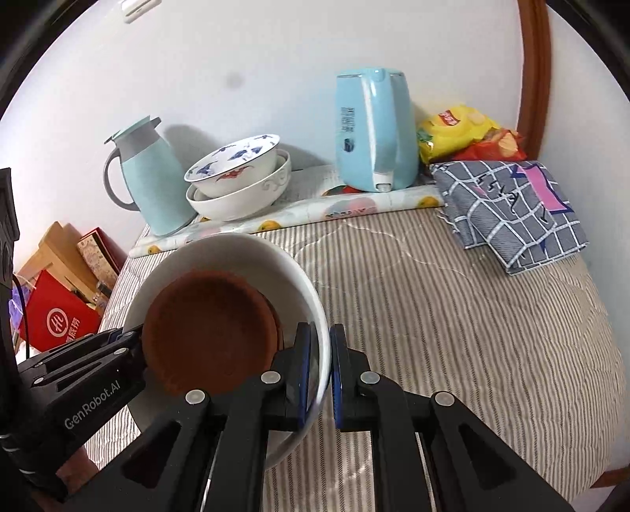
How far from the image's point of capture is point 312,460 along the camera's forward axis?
0.174 metres

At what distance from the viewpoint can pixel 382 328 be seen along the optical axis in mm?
249

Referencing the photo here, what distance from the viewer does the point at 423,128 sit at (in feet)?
1.233

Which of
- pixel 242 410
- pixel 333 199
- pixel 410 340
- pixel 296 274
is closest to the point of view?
pixel 242 410

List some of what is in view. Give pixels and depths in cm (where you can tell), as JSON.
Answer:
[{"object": "folded checked cloth", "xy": [512, 209], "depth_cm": 27.0}, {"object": "red bag", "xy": [59, 315]}, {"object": "white bowl", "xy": [244, 252], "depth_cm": 12.6}, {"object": "blue kettle", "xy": [374, 134]}, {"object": "brown bowl", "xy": [209, 327], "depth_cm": 11.7}]

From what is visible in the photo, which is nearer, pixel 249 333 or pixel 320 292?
pixel 249 333

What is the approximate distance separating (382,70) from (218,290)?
0.295m

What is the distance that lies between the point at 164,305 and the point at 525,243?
344 mm

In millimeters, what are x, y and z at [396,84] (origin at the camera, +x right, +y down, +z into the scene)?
(107, -260, 257)

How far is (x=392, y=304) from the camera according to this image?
0.867 feet

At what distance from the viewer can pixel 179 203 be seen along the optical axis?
40.7 cm

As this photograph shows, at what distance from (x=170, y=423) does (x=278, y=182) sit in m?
0.350

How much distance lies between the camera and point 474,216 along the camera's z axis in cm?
26.0

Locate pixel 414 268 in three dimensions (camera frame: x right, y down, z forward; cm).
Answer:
(11.7, -0.1, 28.9)

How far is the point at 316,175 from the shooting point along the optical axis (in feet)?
1.509

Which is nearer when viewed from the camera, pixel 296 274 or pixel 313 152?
pixel 296 274

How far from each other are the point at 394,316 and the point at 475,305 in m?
0.102

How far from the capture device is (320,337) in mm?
94
